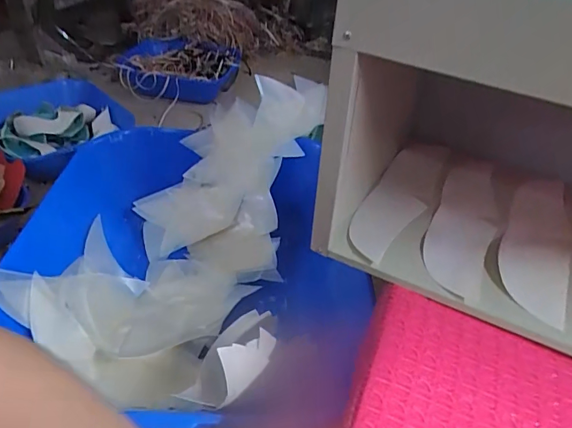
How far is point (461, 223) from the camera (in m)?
0.487
